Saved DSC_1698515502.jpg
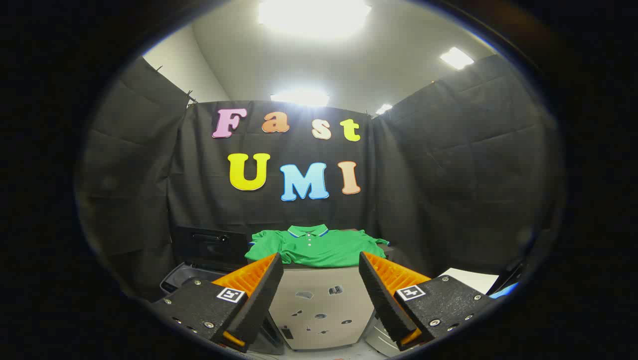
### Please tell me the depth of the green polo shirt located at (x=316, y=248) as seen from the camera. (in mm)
429 millimetres.

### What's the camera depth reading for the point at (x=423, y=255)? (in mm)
768 millimetres.

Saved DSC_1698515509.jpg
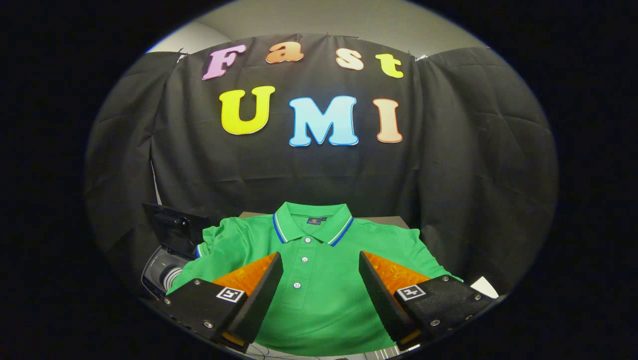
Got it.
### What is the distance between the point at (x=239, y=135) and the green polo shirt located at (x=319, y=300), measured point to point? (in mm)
886 millimetres.

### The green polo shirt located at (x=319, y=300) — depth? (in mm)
140 millimetres.

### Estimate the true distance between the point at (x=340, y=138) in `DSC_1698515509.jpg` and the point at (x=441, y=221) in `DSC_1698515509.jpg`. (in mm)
716 millimetres.

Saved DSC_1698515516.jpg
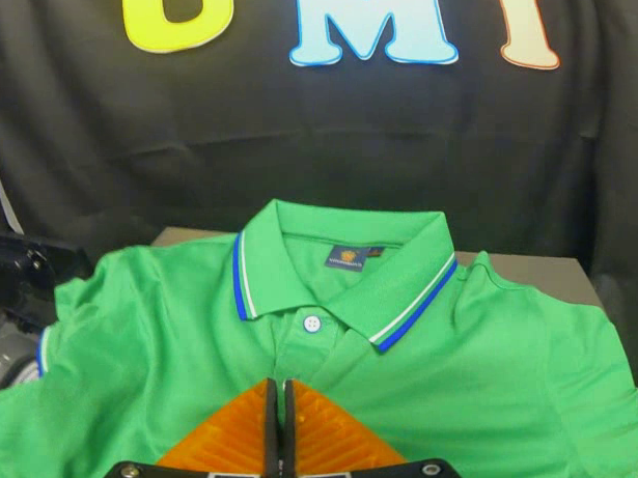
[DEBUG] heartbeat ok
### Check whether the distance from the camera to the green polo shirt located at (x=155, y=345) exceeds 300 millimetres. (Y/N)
N.

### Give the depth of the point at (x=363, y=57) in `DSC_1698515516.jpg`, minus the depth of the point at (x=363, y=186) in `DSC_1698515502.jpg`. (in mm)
-655 millimetres.

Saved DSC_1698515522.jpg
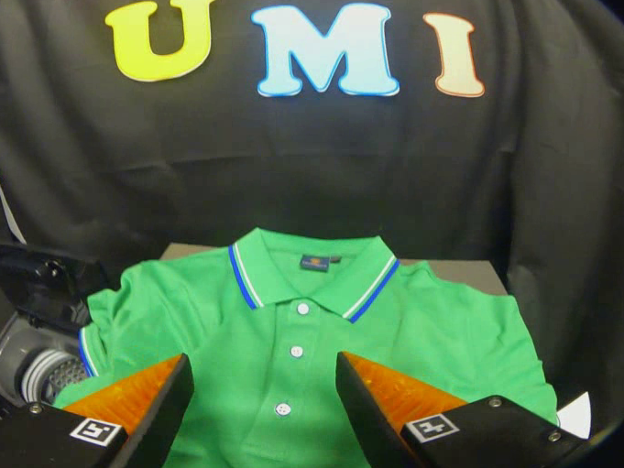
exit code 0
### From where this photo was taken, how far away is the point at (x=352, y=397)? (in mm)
118 millimetres.

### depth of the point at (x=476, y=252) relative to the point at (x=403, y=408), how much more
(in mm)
835 millimetres.

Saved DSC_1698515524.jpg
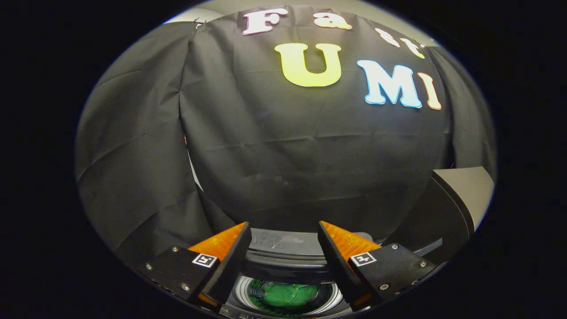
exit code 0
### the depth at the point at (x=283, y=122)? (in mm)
615 millimetres.

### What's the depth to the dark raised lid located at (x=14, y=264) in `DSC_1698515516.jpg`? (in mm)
291 millimetres.

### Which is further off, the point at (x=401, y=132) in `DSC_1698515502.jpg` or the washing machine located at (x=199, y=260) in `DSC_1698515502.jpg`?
The point at (x=401, y=132) in `DSC_1698515502.jpg`.

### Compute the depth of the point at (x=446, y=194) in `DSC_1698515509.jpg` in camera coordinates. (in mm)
637 millimetres.

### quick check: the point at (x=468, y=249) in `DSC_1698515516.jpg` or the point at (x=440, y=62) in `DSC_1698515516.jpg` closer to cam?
The point at (x=440, y=62) in `DSC_1698515516.jpg`.

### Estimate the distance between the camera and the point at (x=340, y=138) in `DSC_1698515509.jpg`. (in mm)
799 millimetres.

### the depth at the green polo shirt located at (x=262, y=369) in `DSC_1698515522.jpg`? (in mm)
194 millimetres.

